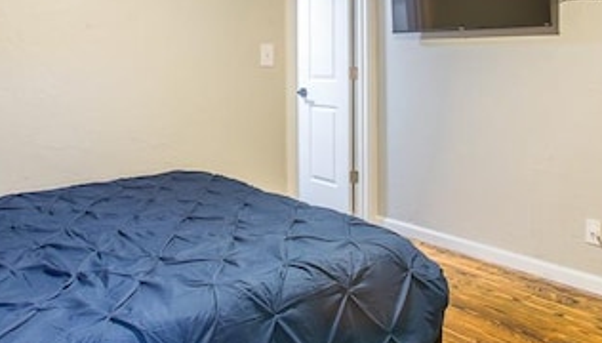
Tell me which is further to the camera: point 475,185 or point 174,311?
point 475,185

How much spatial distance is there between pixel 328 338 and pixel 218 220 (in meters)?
0.66

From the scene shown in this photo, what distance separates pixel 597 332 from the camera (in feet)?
8.38

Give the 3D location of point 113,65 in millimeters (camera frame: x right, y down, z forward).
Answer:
(-885, -507, 2960)

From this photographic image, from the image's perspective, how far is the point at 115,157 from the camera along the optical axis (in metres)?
3.03

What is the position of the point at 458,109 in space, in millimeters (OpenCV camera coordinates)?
(931, -367, 3538)

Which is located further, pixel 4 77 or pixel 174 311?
pixel 4 77

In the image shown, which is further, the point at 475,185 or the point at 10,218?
the point at 475,185

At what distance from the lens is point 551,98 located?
3.05 m

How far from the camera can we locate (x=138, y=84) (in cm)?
305

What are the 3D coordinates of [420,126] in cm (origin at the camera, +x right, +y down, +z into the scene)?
(75, -28, 380)

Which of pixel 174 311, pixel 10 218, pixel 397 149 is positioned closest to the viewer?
pixel 174 311

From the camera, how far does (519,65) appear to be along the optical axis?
318cm

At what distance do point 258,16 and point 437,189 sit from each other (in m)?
1.50

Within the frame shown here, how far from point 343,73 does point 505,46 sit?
121 cm

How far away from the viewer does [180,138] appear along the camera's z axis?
3.23 meters

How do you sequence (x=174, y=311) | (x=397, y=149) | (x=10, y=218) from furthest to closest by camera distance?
(x=397, y=149)
(x=10, y=218)
(x=174, y=311)

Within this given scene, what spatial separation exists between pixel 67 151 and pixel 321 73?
1.97m

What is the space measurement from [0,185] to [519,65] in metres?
2.56

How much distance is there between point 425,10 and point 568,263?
1618mm

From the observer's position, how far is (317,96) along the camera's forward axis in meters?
4.38

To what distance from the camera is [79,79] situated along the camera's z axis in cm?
287

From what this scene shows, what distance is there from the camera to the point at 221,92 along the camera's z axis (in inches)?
132
